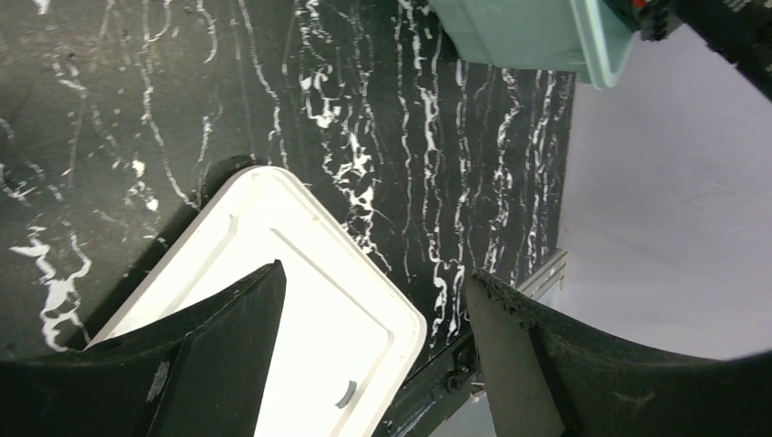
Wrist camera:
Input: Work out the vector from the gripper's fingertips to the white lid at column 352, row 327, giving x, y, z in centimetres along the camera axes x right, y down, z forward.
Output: (-2.2, 8.1, 22.0)
